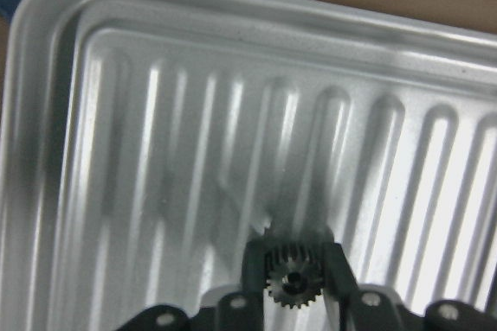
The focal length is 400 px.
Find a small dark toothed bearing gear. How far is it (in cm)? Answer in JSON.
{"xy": [293, 266], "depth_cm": 14.4}
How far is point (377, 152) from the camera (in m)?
0.15
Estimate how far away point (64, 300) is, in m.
0.15
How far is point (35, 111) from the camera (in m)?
0.14
